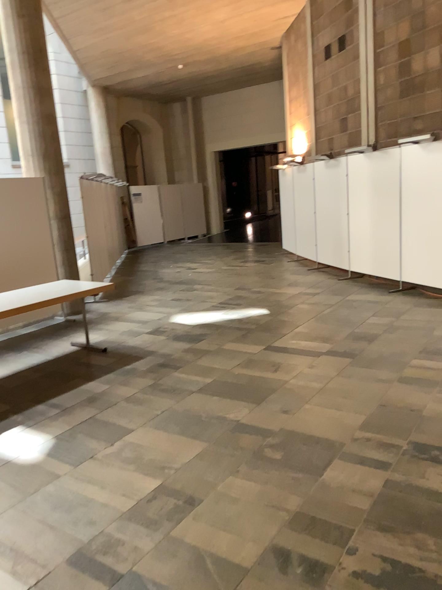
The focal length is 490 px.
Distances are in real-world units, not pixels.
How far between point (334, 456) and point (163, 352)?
2.47 m

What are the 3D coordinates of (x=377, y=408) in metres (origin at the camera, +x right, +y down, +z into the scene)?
(1.09, 0.83, 3.40)

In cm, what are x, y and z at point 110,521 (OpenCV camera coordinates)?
(-55, 116, 244)

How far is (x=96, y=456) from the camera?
307cm

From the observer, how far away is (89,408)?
3.79m

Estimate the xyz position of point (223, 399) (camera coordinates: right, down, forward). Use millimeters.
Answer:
(25, 849, 3775)

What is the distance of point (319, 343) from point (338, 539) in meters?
2.78

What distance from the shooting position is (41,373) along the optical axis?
15.0 ft

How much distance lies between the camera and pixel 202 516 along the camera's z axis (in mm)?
2410

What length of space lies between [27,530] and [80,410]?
1374 mm

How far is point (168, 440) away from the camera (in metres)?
3.20

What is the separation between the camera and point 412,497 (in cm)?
243

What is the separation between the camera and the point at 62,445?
325cm

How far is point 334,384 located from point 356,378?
0.23 metres

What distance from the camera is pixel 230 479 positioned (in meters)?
2.70

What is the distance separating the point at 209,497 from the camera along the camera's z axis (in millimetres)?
2553

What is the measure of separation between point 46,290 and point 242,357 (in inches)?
79.1

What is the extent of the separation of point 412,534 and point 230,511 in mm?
842
